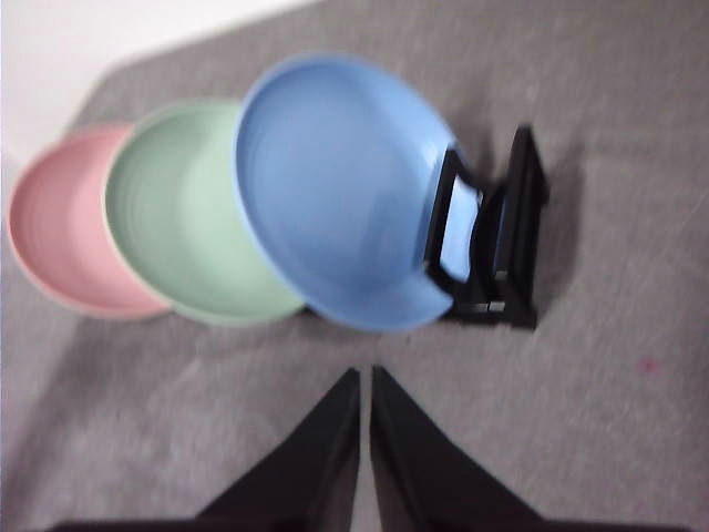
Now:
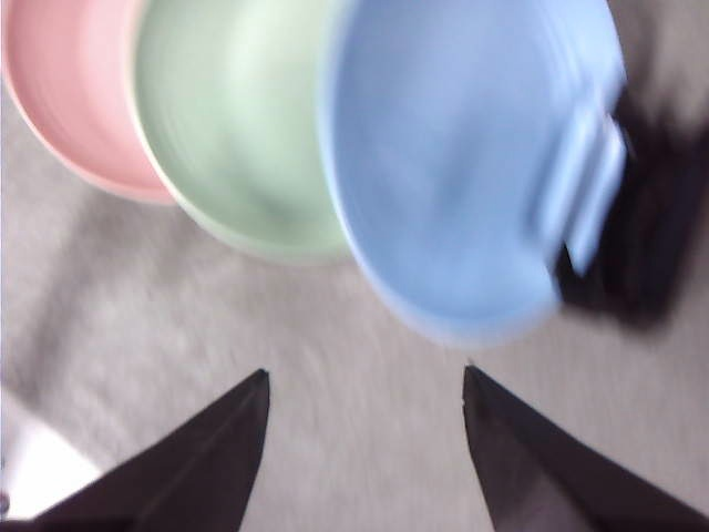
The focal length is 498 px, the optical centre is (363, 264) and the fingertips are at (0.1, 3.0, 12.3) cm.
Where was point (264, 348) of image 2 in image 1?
[222, 431]
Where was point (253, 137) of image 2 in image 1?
[206, 250]
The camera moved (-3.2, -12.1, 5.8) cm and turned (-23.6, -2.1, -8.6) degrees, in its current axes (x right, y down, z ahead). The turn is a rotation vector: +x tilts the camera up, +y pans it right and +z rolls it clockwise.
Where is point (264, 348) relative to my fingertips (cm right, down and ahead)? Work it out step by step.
Same point in image 1: (222, 431)
Lens distortion: small
Corrected for the turn = (222, 431) rotated by (23.6, 2.1, 8.6) degrees = (240, 200)
Shift in y = 200 - 348 = -148 px
Pixels from centre = 200 - 264 = -64 px
Depth = (focal length · move down - pixels from centre · move ahead) / shift = (498 · (-12.1) - (-64) · 5.8) / (-148) = (-6025.8 - (-371.2)) / (-148) = -5654.6 / (-148) = 38.2 cm
Right of the camera = (x - centre x) · depth / focal length = (264 - 363) · 38.2 / 498 = -7.6 cm
Down from the camera = (y - centre y) · depth / focal length = (348 - 264) · 38.2 / 498 = 6.4 cm
Offset = (right, down, depth) - fingertips = (-7.6, 6.4, 38.2) - (0.1, 3.0, 12.3) = (-7.7, 3.4, 25.9) cm
Between the fingers? no
